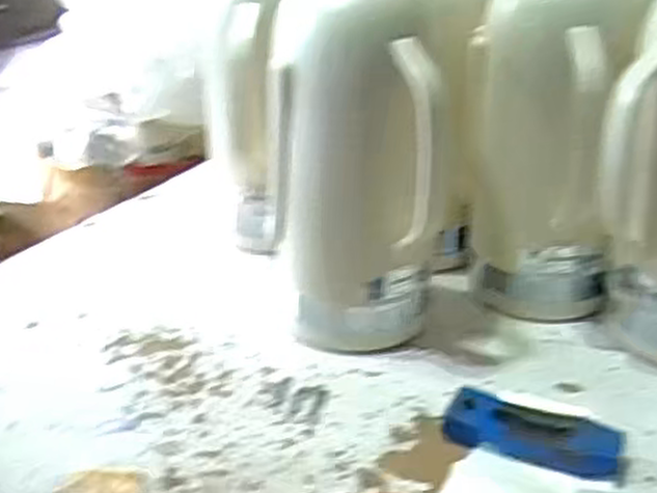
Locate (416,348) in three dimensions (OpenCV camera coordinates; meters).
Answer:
(0.086, 0.099, 0.793)

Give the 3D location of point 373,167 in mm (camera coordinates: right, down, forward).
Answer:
(39, -70, 712)

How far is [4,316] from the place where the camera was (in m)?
0.840

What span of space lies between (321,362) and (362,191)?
0.566 ft

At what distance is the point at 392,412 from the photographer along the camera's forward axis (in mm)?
696

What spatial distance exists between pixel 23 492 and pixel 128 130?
3.791 ft

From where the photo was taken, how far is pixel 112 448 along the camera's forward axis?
0.655 meters

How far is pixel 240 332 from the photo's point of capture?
831mm

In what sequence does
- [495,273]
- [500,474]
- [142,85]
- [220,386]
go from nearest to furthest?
[500,474], [220,386], [495,273], [142,85]

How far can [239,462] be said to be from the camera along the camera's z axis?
64.2 cm

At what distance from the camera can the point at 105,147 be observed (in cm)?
166.9

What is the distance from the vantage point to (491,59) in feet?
2.539

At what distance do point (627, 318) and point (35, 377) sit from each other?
21.79 inches

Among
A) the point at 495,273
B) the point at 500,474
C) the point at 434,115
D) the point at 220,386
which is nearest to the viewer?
the point at 500,474

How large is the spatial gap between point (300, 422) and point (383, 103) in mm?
282

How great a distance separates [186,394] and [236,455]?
98 millimetres

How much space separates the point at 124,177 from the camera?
5.563ft

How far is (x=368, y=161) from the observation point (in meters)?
0.710

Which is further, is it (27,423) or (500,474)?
(27,423)

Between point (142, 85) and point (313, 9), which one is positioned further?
point (142, 85)

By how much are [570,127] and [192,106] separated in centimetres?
109.1

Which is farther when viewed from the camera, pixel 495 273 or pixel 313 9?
pixel 495 273

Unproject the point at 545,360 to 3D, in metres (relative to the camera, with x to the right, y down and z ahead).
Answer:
(0.202, 0.106, 0.757)
